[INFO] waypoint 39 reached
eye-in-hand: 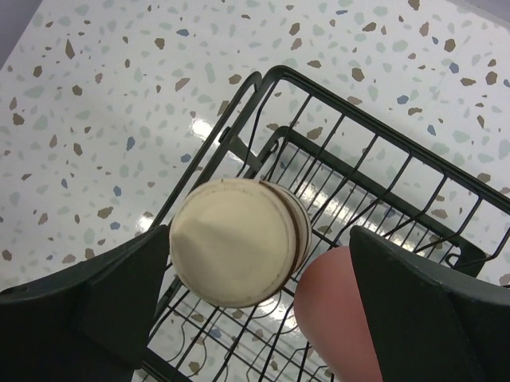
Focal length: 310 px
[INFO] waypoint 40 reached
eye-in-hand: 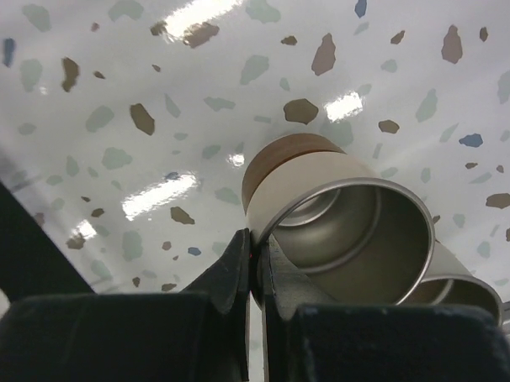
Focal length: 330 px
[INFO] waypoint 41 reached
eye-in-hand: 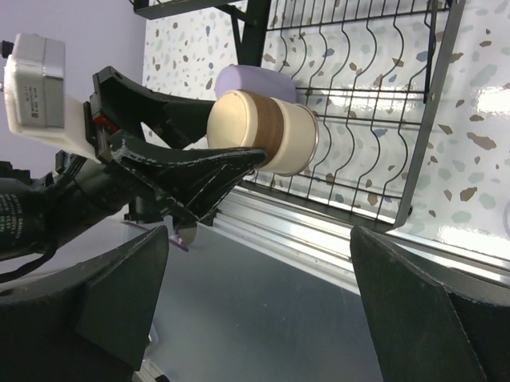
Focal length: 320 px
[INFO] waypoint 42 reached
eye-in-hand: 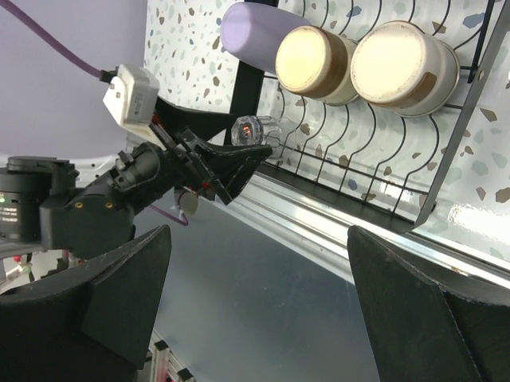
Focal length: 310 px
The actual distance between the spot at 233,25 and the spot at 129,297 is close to 32.9 cm.
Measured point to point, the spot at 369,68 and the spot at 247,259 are 38.0 cm apart.
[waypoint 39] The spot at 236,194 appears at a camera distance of 15.5 cm.
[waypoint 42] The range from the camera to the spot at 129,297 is 10.2 cm.
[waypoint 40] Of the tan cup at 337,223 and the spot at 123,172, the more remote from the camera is the spot at 123,172.
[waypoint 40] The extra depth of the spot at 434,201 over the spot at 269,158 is 6.2 cm.
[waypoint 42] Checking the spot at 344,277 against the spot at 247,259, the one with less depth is the spot at 344,277.
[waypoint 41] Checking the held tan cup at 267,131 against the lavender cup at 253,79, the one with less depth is the held tan cup.
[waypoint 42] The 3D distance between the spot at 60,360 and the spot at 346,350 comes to 43.5 cm.
